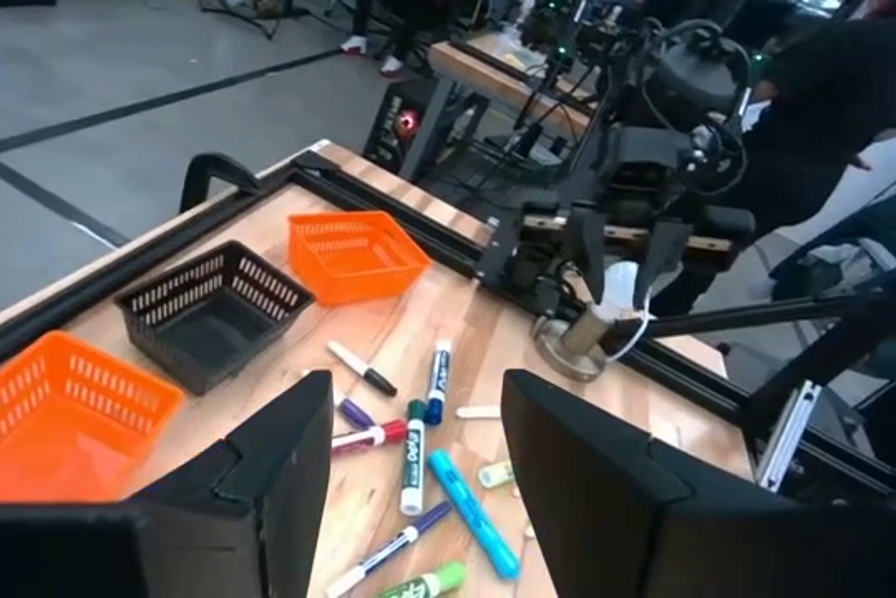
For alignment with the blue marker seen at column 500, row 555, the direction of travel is right.
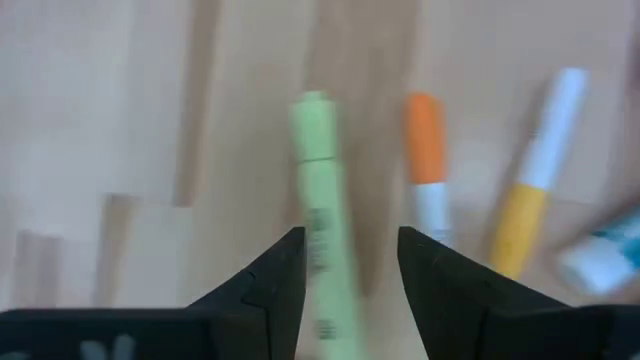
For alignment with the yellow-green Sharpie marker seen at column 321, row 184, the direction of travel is left.
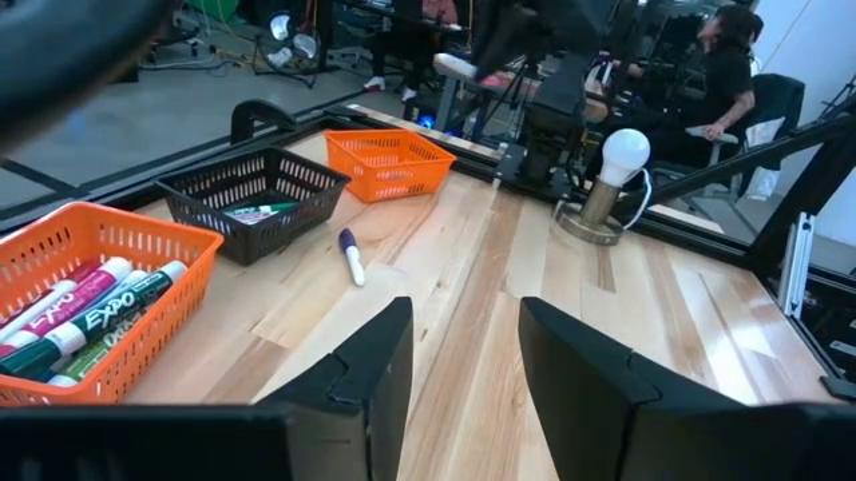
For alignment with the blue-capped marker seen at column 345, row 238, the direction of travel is left.
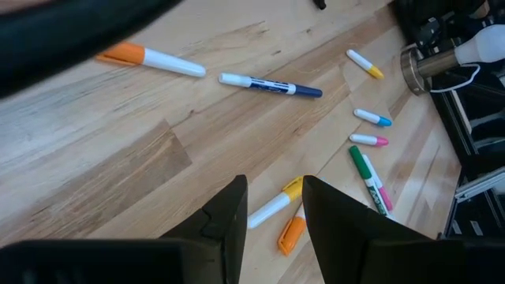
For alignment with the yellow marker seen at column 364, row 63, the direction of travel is right.
